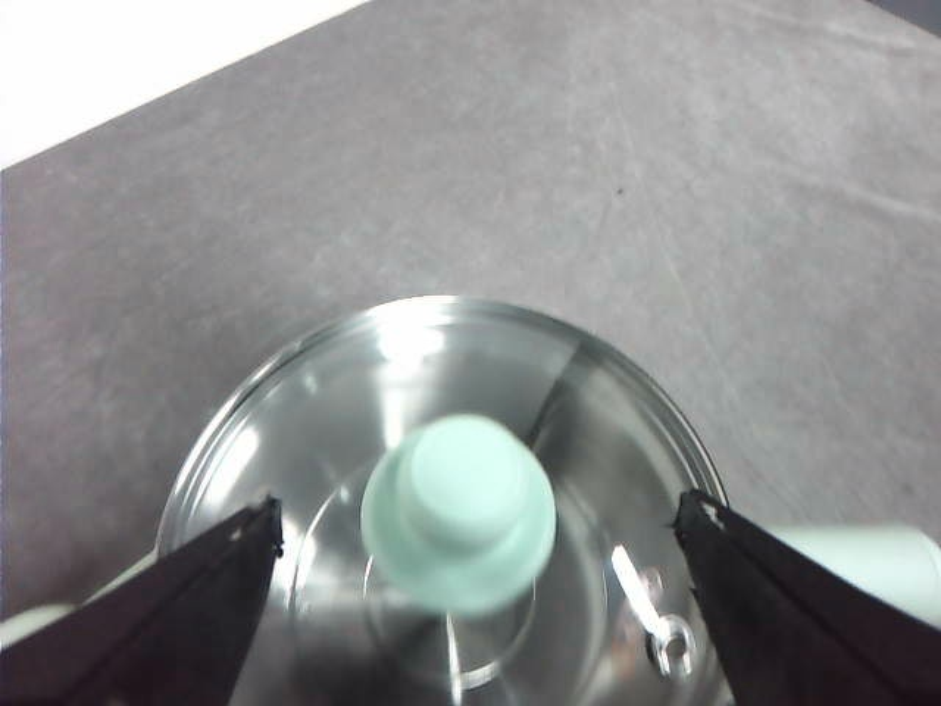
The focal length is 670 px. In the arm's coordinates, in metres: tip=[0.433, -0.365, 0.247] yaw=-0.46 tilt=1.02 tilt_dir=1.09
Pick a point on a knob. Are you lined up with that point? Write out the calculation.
Knob: at (458, 506)
Going straight down, the gripper lands at: (482, 593)
Gap right in the picture ~ -0.006 m
Gap up in the picture ~ 0.013 m
Picture right, in the arm's axes = (cos(yaw), sin(yaw)) = (cos(-0.46), sin(-0.46)) = (0.896, -0.444)
Picture up, in the arm's axes = (-sin(yaw), cos(yaw)) = (0.444, 0.896)
Move = gap right * picture right + gap up * picture up = -0.006 * (0.896, -0.444) + 0.013 * (0.444, 0.896) = (0.000, 0.014) m
New position = tip + move = (0.433, -0.365) + (0.000, 0.014) = (0.433, -0.351) m
Length of the move = sqrt(0.000**2 + 0.014**2) = 0.014 m
Lined up (within 0.02 m)? 0.014 < 0.02, so yes
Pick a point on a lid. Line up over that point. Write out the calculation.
Lid: at (324, 427)
Going straight down, the gripper lands at: (482, 593)
Gap right in the picture ~ -0.050 m
Gap up in the picture ~ 0.061 m
Picture right, in the arm's axes = (cos(yaw), sin(yaw)) = (cos(-0.46), sin(-0.46)) = (0.896, -0.444)
Picture up, in the arm's axes = (-sin(yaw), cos(yaw)) = (0.444, 0.896)
Move = gap right * picture right + gap up * picture up = -0.050 * (0.896, -0.444) + 0.061 * (0.444, 0.896) = (-0.018, 0.077) m
New position = tip + move = (0.433, -0.365) + (-0.018, 0.077) = (0.415, -0.288) m
Length of the move = sqrt((-0.018)**2 + 0.077**2) = 0.079 m
Lined up before the move (within 0.02 m)? 0.079 >= 0.02, so no
